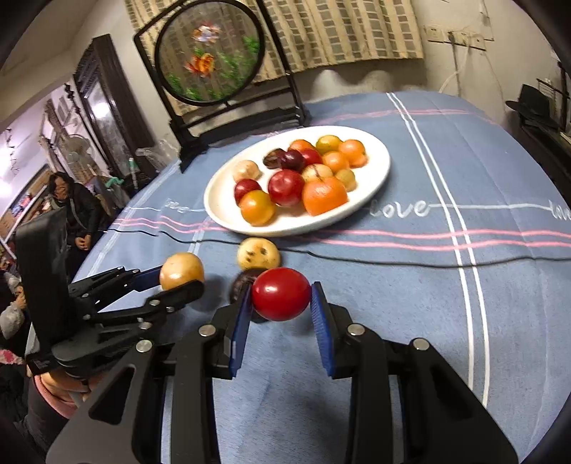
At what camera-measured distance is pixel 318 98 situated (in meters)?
0.952

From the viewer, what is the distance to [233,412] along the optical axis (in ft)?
0.396

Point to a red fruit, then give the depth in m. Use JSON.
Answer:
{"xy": [281, 293], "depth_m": 0.111}

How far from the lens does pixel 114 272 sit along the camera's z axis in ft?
0.569

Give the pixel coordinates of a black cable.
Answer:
(428, 266)

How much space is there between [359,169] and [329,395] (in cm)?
25.9

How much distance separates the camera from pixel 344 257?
0.193 metres

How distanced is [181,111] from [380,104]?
123.5 cm

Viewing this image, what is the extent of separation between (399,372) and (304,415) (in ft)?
0.289

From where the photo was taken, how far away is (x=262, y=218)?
0.238 meters

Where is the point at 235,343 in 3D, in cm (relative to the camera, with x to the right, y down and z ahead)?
(-1.8, 4.1, 7.3)

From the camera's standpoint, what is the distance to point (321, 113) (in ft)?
1.573

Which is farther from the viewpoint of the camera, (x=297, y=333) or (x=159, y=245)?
(x=159, y=245)

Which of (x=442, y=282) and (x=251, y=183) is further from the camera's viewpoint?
(x=251, y=183)

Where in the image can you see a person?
(77, 211)

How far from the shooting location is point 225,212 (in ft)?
0.923

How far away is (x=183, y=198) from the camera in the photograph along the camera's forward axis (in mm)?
393

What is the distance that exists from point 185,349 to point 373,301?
138 millimetres

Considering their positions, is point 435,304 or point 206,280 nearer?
point 435,304

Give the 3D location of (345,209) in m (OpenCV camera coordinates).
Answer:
(0.057, -0.021, 0.192)
